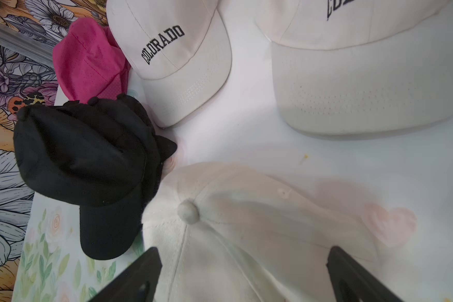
Before grasping the pink cap seen at (92, 66), should you move the gripper right? True or false?
=> False
how much to move the arm left or right and up or down so it lines up with the fabric seen at (168, 29)
Give it in cm. Answer in a sentence.
=> Move 10.5cm to the left and 12.3cm up to align with the fabric seen at (168, 29).
Is the black cap seen at (92, 154) on the gripper's right or left side? Tell me briefly.
=> Left, judging by the image.
How far in front of the end effector tip, along its axis, is the pink cap seen at (92, 66) (cm)? Tell me briefly.
=> 29.9cm more.
How much farther forward along the gripper's axis is the fabric seen at (168, 29) than the fingertips (cm)? Answer in a sentence.
=> The fabric seen at (168, 29) is 21.7cm ahead.
How far forward along the gripper's axis does the black cap seen at (92, 154) sit relative to the gripper's fingertips (cm)? Tell me briefly.
=> Still 11.6cm.
